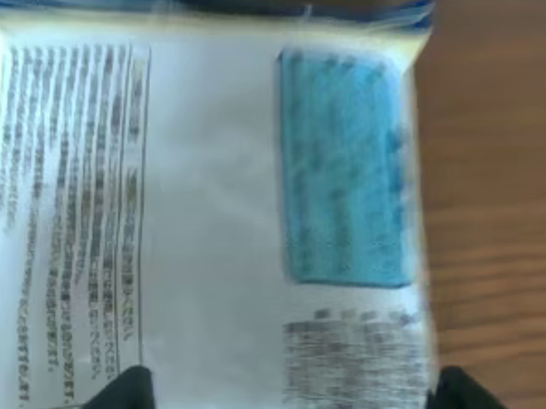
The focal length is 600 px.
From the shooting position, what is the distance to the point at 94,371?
12.3cm

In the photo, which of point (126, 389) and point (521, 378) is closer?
point (126, 389)

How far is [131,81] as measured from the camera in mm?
141

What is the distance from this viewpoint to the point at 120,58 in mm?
142

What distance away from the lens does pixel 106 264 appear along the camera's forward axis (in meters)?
0.130

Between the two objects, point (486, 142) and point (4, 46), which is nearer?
point (4, 46)

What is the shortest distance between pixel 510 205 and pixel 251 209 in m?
0.099

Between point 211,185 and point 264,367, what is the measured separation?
0.138 ft

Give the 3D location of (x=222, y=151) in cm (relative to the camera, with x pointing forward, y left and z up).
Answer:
(14.0, 1.2, 1.2)

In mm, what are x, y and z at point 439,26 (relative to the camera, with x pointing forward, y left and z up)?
(203, -57, 61)

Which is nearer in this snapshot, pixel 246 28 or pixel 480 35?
pixel 246 28

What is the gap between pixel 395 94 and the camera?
0.154 metres

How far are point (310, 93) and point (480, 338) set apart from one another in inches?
3.68

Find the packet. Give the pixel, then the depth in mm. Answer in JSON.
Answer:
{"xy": [190, 209], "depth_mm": 136}

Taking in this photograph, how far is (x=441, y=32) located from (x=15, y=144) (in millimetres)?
142

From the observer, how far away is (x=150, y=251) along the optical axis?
132 millimetres

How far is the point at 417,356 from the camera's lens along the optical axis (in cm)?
13.5

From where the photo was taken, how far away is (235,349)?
5.06 inches
